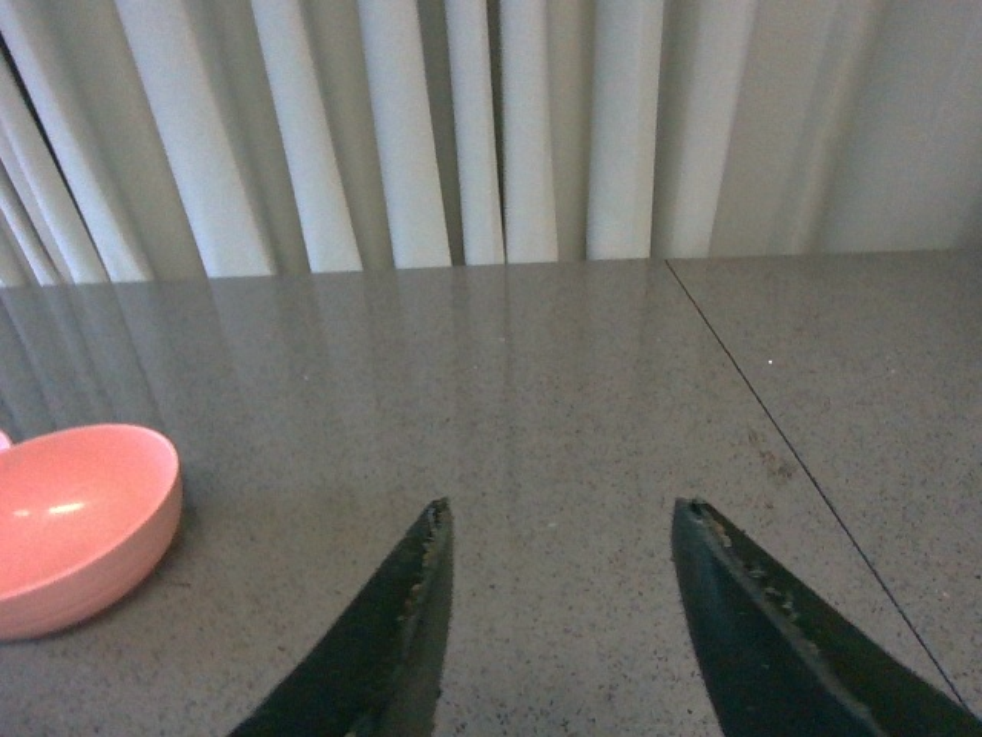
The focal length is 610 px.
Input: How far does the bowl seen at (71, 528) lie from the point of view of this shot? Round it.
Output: About 37 cm
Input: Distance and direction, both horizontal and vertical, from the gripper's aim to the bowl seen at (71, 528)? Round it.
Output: Left: 26 cm, then down: 19 cm
